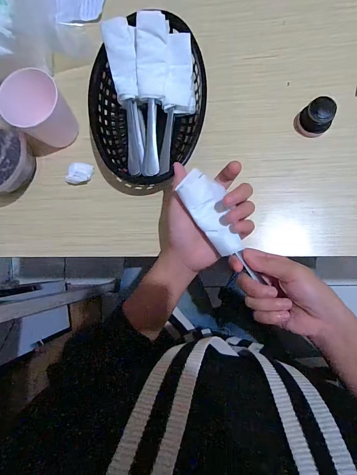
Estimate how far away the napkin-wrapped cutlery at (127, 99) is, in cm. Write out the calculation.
Edges: (111, 18), (140, 172)
True size: about 20.7 cm
Size in the image = sqrt((140 - 111)^2 + (172 - 18)^2) = 157 px
Focal length: about 280 px
Distance from the camera = focal length * true size / size in the image = 280 * 20.7 / 157 = 36.9 cm
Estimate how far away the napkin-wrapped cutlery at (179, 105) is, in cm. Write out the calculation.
Edges: (175, 32), (168, 172)
True size: about 18.2 cm
Size in the image = sqrt((175 - 168)^2 + (172 - 32)^2) = 140 px
Distance from the camera = focal length * true size / size in the image = 280 * 18.2 / 140 = 36.4 cm
